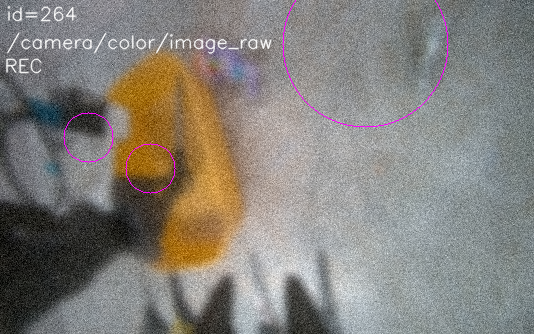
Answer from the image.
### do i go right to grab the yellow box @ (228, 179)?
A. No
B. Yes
A

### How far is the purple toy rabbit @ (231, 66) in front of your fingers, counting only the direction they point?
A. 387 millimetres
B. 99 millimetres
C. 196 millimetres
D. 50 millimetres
C

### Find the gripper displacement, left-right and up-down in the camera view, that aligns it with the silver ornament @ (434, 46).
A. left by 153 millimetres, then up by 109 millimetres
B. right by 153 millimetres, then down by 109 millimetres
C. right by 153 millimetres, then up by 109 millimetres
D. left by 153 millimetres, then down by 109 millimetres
C

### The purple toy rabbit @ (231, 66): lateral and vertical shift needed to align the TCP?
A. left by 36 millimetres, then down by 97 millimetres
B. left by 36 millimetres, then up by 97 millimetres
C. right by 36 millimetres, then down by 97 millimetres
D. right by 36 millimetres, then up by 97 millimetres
B

